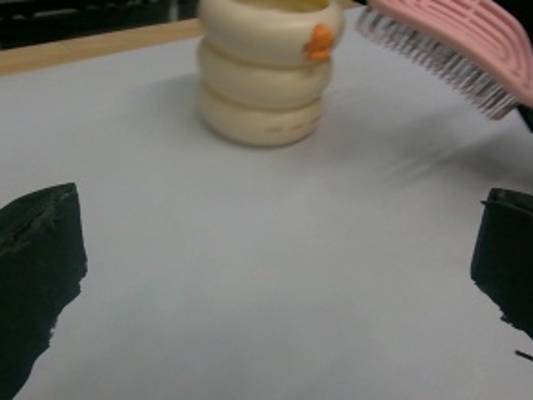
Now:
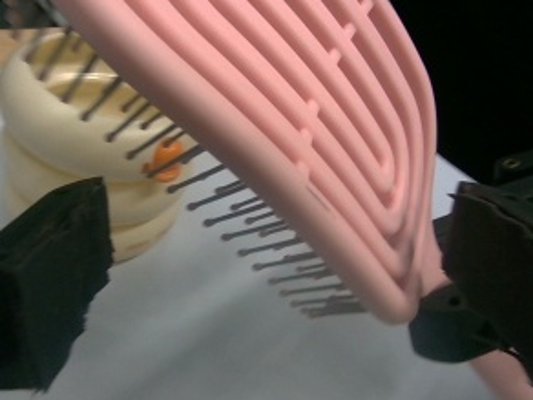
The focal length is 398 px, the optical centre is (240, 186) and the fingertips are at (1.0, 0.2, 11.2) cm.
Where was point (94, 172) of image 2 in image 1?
[270, 55]
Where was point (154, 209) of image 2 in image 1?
[314, 90]
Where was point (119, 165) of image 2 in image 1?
[288, 45]
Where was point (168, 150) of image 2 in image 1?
[322, 33]
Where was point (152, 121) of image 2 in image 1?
[308, 13]
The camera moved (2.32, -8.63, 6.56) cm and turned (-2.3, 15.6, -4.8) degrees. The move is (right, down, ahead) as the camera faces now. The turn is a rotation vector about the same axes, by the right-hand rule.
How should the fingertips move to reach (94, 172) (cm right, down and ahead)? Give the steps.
Match in image 1: (270, 55)
Lens distortion: small
Without the rotation = (270, 55) rotated by (2.3, -15.6, 4.8) degrees = (172, 34)
Parallax in y = 34 − 172 = -138 px
Pixels from centre = 34 − 186 = -152 px
Depth = (focal length × move down − pixels from centre × move ahead) / parallax = (398 × (-8.63) − (-152) × 6.56) / (-138) = (-3434.74 − (-997.12)) / (-138) = -2437.62 / (-138) = 17.7 cm
Right of the camera = (x − centre x) × depth / focal length = (94 − 240) × 17.7 / 398 = -6.5 cm
Down from the camera = (y − centre y) × depth / focal length = (172 − 186) × 17.7 / 398 = -0.6 cm
Offset = (right, down, depth) − fingertips = (-6.5, -0.6, 17.7) − (1.0, 0.2, 11.2) = (-7.5, -0.8, 6.5) cm
Would the fingertips close on that exact spot? no
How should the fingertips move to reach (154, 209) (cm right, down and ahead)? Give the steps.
Match in image 1: (314, 90)
Lens distortion: small
Without the rotation = (314, 90) rotated by (2.3, -15.6, 4.8) degrees = (213, 76)
Parallax in y = 76 − 209 = -133 px
Pixels from centre = 76 − 186 = -110 px
Depth = (focal length × move down − pixels from centre × move ahead) / parallax = (398 × (-8.63) − (-110) × 6.56) / (-133) = (-3434.74 − (-721.6)) / (-133) = -2713.14 / (-133) = 20.4 cm
Right of the camera = (x − centre x) × depth / focal length = (154 − 240) × 20.4 / 398 = -4.4 cm
Down from the camera = (y − centre y) × depth / focal length = (209 − 186) × 20.4 / 398 = 1.2 cm
Offset = (right, down, depth) − fingertips = (-4.4, 1.2, 20.4) − (1.0, 0.2, 11.2) = (-5.4, 1.0, 9.2) cm
Would the fingertips close on that exact spot? no
